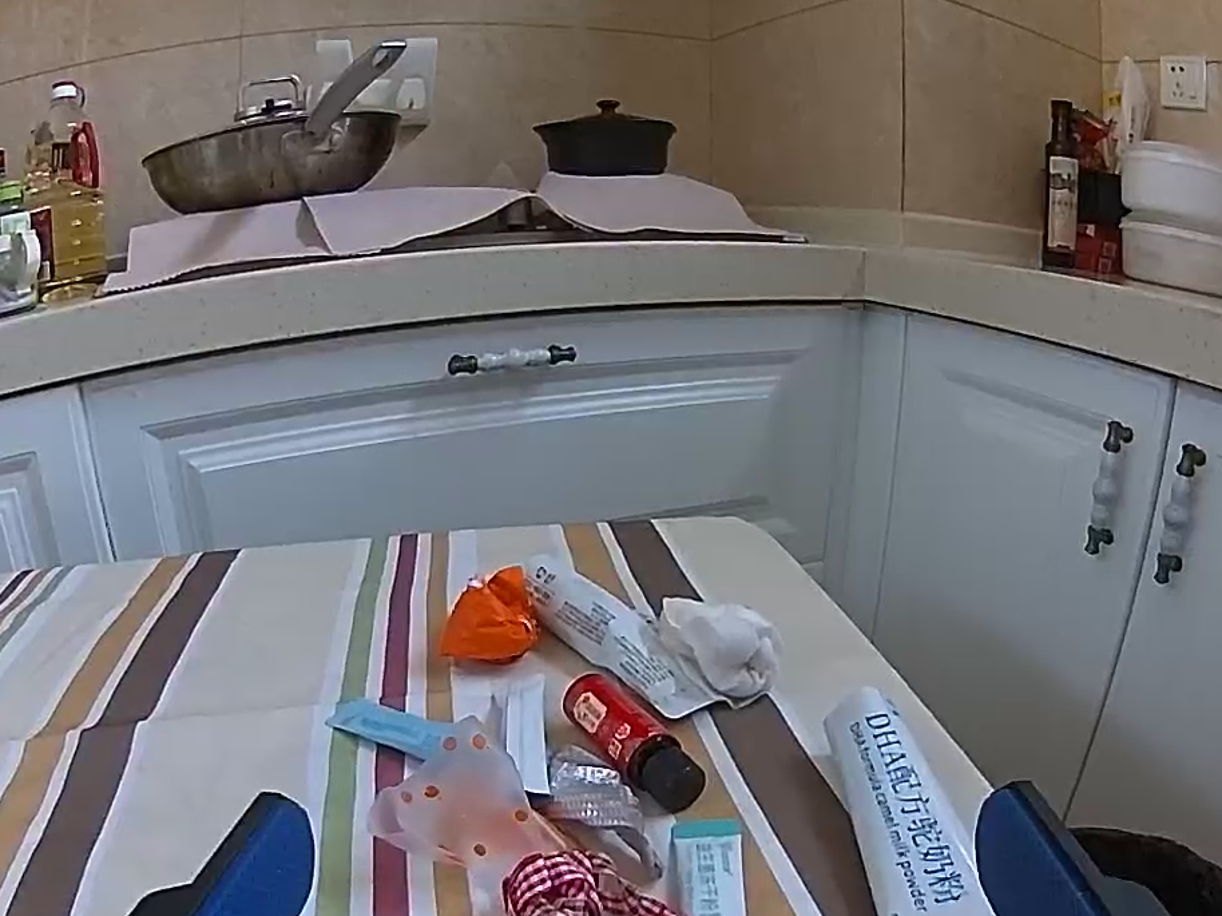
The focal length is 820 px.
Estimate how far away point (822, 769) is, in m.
0.310
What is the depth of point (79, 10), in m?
0.767
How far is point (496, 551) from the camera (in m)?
0.509
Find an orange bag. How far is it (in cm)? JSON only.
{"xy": [492, 623], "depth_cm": 36.4}
